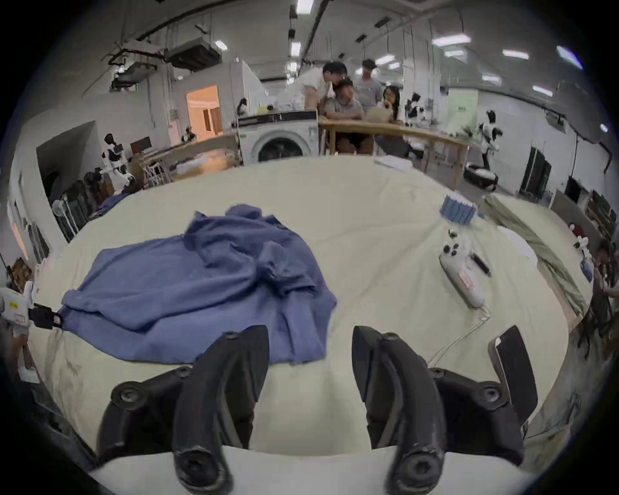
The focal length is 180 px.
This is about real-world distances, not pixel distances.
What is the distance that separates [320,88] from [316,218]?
1.843 meters

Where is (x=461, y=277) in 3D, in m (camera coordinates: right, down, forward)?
(0.232, 0.046, 0.214)

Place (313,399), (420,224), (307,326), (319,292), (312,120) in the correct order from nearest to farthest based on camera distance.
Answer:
(313,399) < (307,326) < (319,292) < (420,224) < (312,120)

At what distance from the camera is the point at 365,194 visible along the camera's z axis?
0.476 metres

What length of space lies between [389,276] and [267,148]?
4.342ft

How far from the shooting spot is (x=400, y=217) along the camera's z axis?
382 mm

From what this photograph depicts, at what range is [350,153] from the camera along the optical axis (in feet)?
6.077

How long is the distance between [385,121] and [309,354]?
6.899 ft

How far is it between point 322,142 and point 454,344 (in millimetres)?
1469

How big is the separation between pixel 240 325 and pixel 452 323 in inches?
10.74

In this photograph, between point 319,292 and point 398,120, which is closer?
point 319,292

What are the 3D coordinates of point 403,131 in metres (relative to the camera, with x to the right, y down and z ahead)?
(0.788, -0.967, 1.203)

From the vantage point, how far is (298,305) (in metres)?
0.212

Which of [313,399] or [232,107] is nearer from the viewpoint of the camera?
[313,399]

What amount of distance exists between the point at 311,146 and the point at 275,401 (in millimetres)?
1436

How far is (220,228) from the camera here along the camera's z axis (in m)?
0.283

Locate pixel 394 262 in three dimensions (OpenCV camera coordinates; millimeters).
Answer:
(138, 24, 275)

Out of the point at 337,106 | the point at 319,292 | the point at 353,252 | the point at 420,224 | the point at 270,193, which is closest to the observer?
the point at 319,292

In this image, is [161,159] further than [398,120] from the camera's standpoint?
No

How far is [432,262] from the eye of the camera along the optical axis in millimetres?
270

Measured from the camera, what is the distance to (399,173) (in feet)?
2.138

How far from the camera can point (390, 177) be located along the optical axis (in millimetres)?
598

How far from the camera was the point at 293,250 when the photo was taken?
0.278m
